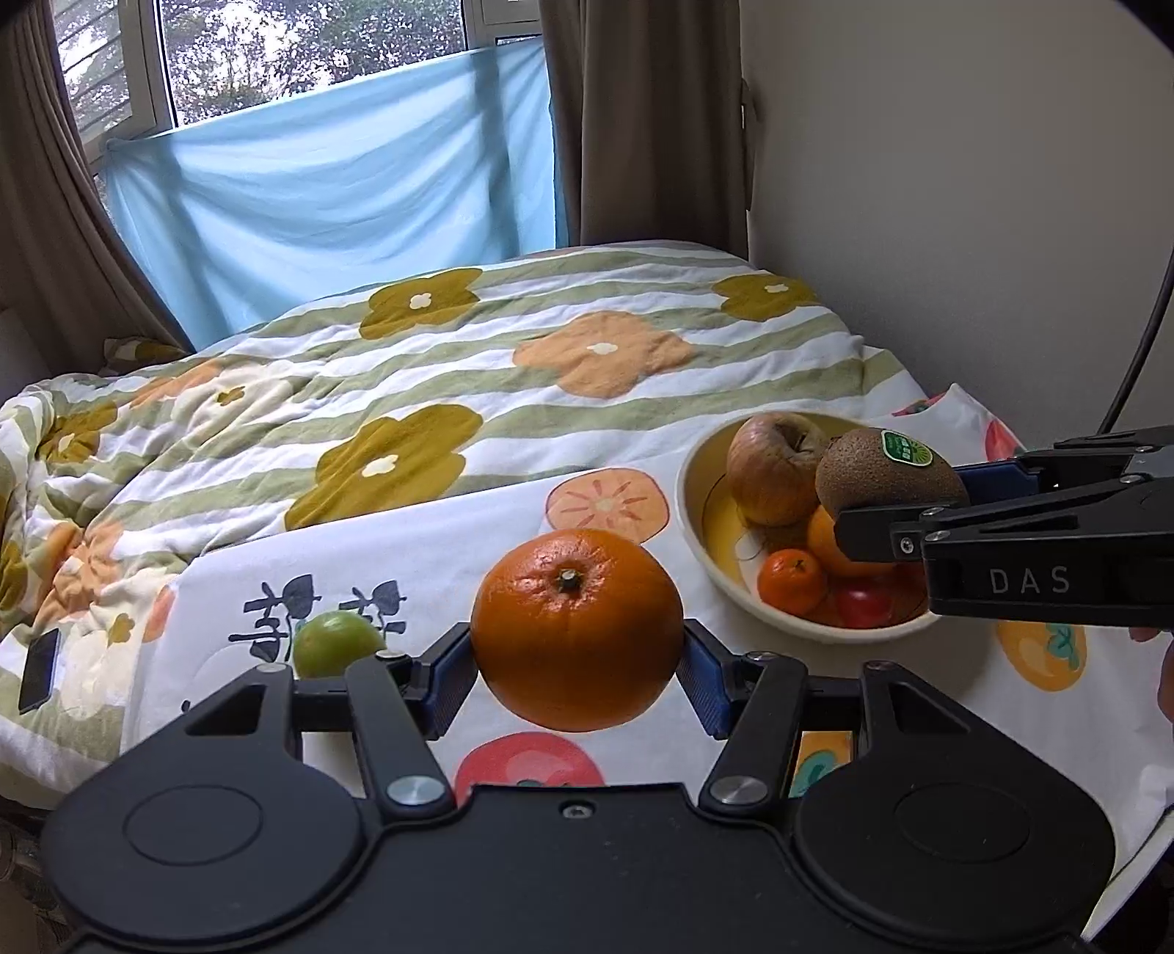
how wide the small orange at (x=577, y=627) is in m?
0.05 metres
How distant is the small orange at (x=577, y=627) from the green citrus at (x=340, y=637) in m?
0.19 metres
